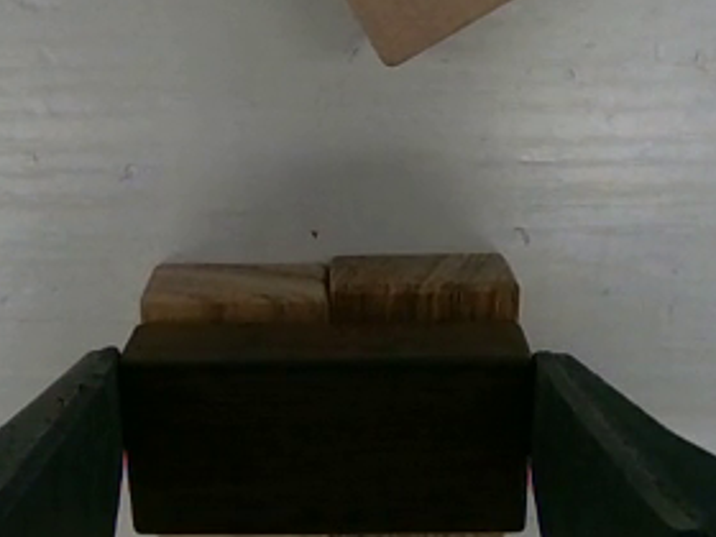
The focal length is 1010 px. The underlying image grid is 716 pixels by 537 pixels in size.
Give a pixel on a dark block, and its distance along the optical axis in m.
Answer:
[328, 425], 0.144 m

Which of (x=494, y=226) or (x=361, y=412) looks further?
(x=494, y=226)

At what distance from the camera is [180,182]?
0.16m

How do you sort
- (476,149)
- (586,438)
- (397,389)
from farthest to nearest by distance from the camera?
(476,149) > (397,389) > (586,438)

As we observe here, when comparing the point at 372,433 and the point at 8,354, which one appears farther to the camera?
the point at 8,354

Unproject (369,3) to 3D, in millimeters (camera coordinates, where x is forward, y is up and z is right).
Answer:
(125, 33, 1)

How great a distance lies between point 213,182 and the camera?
0.534ft

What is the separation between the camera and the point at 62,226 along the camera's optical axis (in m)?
0.16

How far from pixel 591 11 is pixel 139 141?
7.4cm

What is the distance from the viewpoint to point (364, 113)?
6.27 inches

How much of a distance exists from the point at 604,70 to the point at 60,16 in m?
0.09

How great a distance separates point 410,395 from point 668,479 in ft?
0.17

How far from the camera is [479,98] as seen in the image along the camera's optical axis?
0.16 meters

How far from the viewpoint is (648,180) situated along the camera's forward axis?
0.542ft

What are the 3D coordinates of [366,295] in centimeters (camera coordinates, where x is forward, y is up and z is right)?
(15.5, -0.4, 0.1)

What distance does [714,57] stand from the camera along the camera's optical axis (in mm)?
158

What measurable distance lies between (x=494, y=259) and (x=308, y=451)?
1.79 inches

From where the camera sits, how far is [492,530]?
5.98 inches
